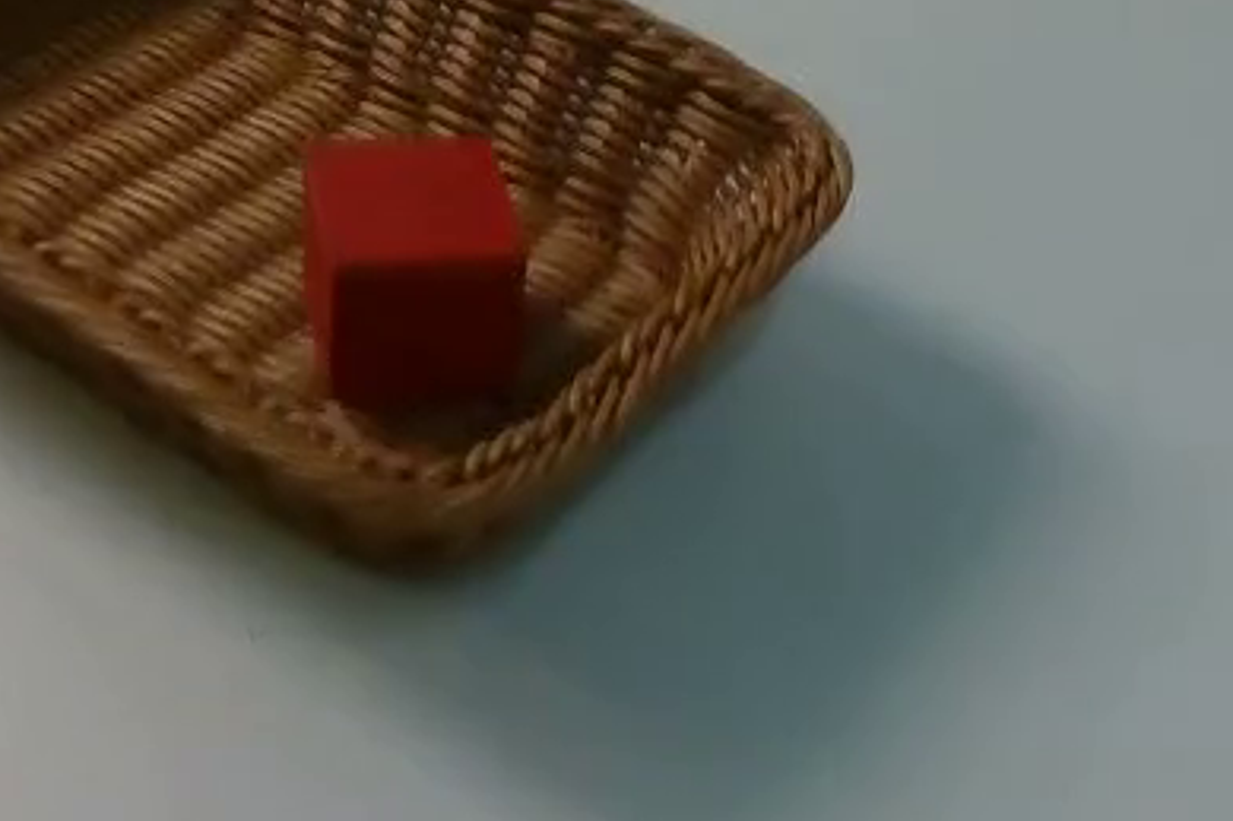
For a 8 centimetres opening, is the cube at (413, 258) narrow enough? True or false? true
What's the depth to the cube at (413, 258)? 49.2 centimetres
